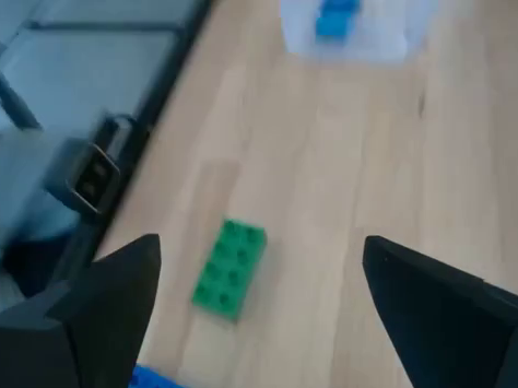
[request] If a scanner read this picture from top to bottom, which of the blue block at x=152, y=378 or the green block at x=239, y=246 would get scanned last?
[reply] the blue block
[request] If the robot's rightward approach in the camera view was meant to end in line with the blue block at x=152, y=378, which error did it make, stopped short or overshot?
[reply] overshot
[request] After mirroring the image horizontally, which of the two has the smaller x coordinate, the green block at x=239, y=246 or the blue block at x=152, y=378?
[reply] the green block
